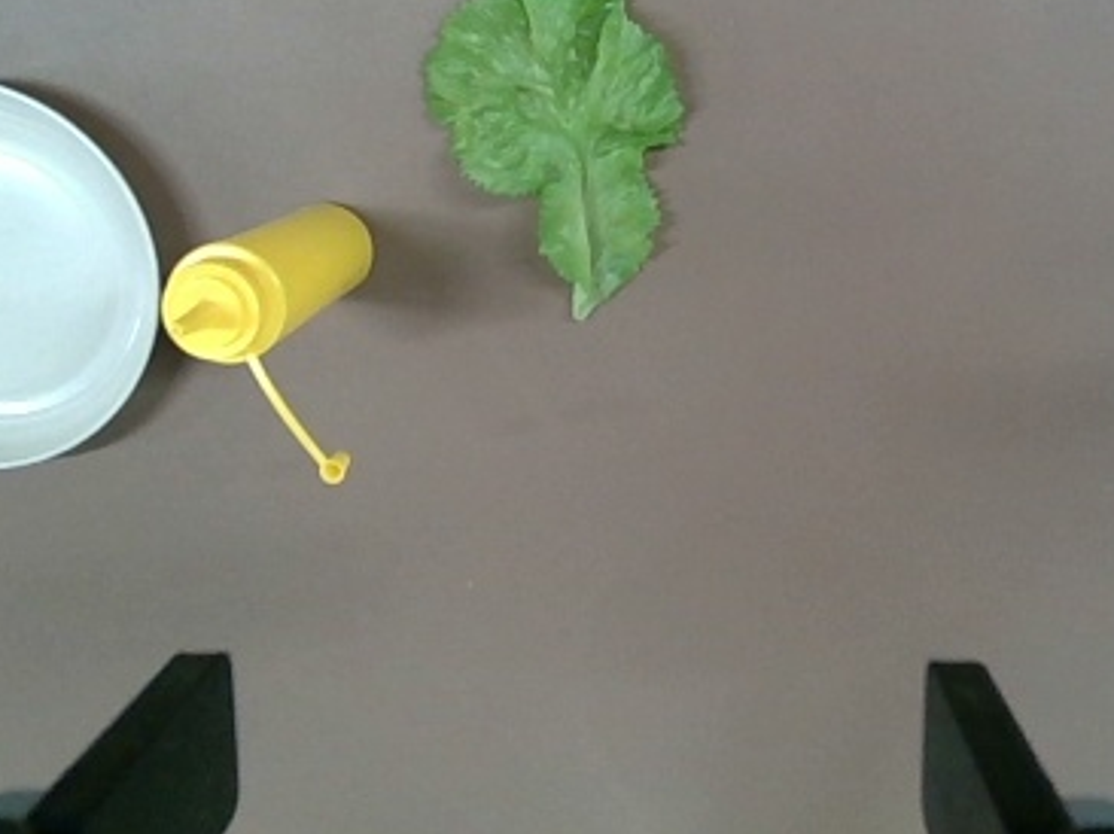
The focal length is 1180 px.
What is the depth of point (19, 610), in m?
0.66
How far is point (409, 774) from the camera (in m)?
0.66
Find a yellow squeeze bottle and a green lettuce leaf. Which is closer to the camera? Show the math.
Yellow squeeze bottle: pixel (238, 293), depth: about 45.9 cm
Green lettuce leaf: pixel (555, 95), depth: about 57.1 cm
Comparison: 45.9 < 57.1
Closer: yellow squeeze bottle
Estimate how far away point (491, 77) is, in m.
0.57
